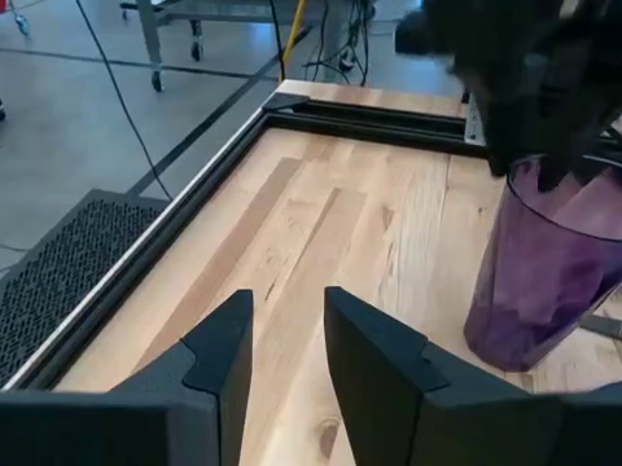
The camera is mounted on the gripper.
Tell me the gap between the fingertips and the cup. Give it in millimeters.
210 mm
